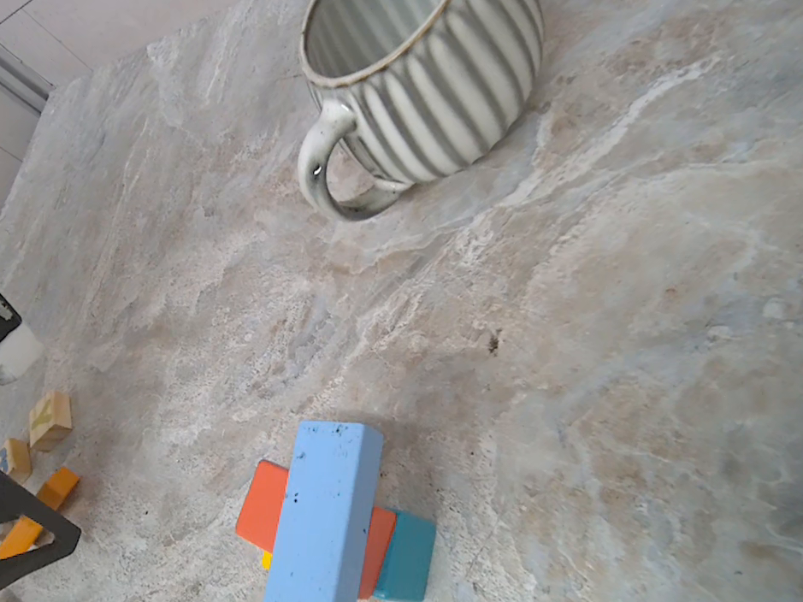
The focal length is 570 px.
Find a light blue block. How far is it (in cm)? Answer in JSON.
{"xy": [313, 584], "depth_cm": 18.4}
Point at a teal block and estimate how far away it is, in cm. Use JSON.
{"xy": [404, 577], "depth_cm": 21.2}
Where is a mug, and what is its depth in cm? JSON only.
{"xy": [422, 36], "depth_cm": 21.2}
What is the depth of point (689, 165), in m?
0.218
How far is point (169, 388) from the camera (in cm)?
36.1
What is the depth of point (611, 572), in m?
0.191
